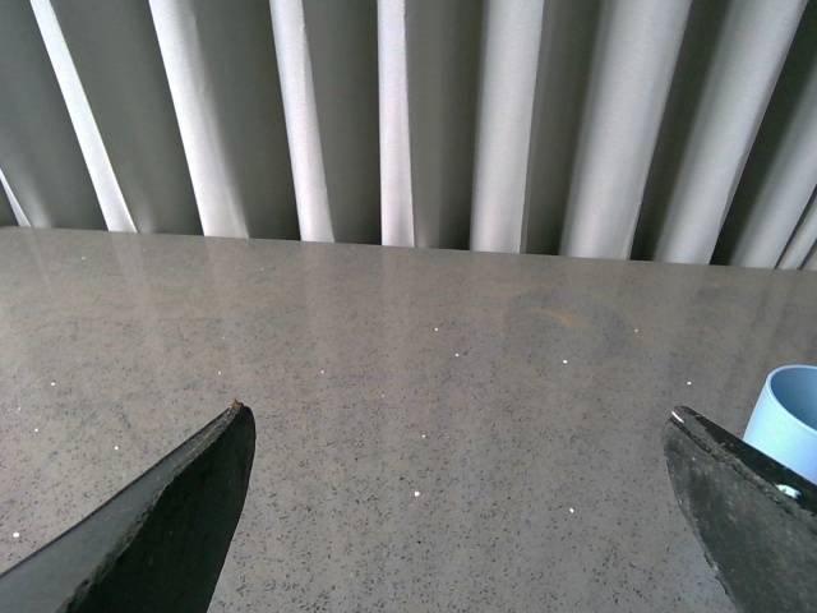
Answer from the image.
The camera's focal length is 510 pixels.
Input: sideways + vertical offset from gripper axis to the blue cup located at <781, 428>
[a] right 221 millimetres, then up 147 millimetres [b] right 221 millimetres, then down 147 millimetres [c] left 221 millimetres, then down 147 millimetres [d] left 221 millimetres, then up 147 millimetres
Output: b
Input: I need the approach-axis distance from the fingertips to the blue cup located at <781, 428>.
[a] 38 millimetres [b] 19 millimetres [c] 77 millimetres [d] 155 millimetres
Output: d
